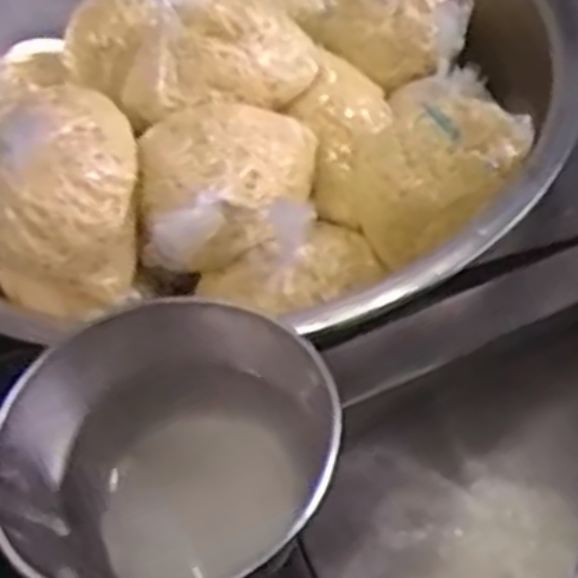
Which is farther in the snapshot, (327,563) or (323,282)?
(323,282)

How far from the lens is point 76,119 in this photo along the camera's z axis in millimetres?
753

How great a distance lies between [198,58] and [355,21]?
0.535 feet

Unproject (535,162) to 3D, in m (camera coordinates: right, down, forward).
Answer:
(0.197, -0.101, 0.700)

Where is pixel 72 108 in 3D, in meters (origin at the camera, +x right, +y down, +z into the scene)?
(-0.175, -0.149, 0.769)

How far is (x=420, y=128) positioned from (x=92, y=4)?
1.234ft

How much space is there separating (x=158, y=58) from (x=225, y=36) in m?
0.062

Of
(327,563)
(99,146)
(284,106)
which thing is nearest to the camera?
(327,563)

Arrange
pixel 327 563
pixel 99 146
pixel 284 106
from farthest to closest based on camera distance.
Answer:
pixel 284 106 → pixel 99 146 → pixel 327 563

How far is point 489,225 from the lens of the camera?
67.9cm

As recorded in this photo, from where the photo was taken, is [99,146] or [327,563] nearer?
[327,563]

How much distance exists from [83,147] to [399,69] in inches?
12.36

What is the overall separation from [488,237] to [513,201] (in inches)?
1.80

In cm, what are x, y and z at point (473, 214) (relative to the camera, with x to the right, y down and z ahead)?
(15.0, -6.1, 72.0)

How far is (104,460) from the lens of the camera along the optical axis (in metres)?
0.620

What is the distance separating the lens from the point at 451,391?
72.3 cm

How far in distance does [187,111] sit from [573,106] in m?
0.329

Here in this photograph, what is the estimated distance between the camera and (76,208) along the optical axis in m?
0.730

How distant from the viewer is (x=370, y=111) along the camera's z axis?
0.841 metres

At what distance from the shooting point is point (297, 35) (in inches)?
33.62

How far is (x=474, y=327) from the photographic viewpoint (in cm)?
68.7

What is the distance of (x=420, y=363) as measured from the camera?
0.688 m
